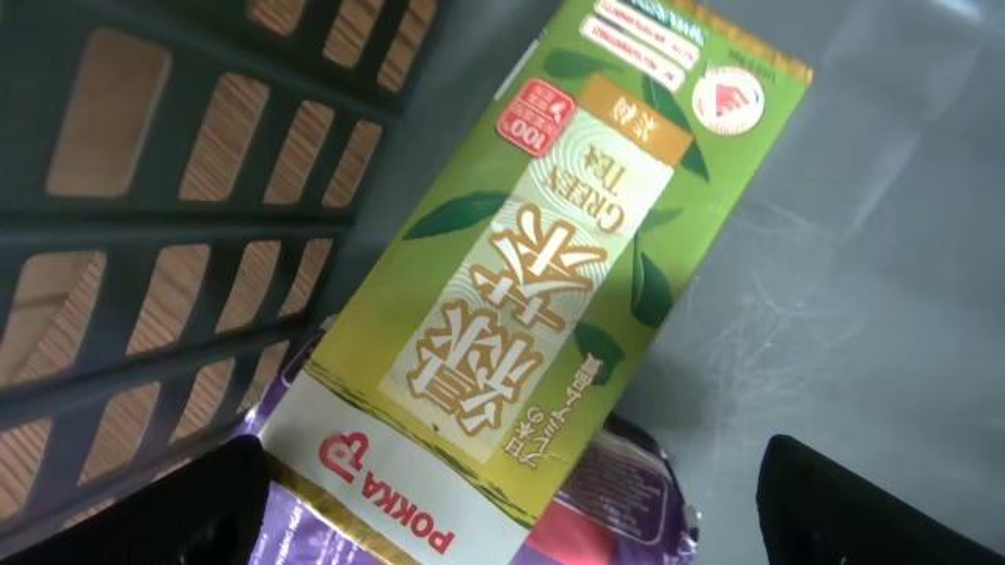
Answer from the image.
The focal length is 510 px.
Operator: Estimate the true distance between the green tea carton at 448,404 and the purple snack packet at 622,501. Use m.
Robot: The 3D distance between the green tea carton at 448,404 and the purple snack packet at 622,501 comes to 0.060 m.
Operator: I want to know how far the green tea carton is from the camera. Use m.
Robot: Relative to the camera, the green tea carton sits at a depth of 0.098 m.
